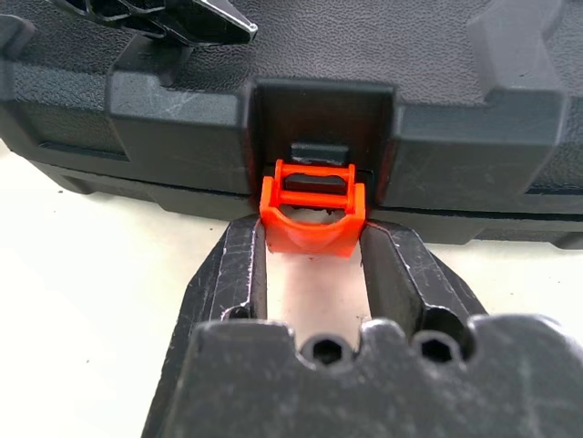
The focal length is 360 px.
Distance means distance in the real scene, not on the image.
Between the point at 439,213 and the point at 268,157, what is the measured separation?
52 mm

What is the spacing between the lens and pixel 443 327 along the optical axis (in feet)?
0.207

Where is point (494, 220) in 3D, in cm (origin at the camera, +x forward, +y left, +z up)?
(10.3, -5.9, -0.1)

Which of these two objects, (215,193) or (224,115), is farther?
(215,193)

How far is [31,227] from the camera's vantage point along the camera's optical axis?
0.141 metres

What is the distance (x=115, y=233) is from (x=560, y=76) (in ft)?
0.483

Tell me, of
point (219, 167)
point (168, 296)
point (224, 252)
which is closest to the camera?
point (224, 252)

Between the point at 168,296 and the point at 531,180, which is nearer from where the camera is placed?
the point at 531,180

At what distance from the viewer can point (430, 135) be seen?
0.268 feet

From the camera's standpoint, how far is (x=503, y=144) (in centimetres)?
8.1

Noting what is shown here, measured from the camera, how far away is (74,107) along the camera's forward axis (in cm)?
9.4

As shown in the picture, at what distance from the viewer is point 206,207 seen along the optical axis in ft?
0.398

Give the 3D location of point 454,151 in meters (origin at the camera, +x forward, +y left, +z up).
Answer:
(0.083, -0.039, 0.015)

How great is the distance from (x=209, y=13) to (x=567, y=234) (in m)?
0.128

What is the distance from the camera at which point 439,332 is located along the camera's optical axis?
0.064 meters

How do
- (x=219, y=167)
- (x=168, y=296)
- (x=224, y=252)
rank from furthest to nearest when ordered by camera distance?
(x=168, y=296) > (x=219, y=167) > (x=224, y=252)

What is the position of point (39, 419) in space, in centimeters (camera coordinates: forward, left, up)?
(10.4, 7.3, -6.0)

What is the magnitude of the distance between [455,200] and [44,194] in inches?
6.14

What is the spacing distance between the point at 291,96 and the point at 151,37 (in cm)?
3.9

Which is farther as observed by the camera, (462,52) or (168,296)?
(168,296)

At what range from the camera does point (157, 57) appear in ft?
0.301

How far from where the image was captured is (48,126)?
0.102 metres

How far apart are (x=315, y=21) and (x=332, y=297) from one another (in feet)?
0.280
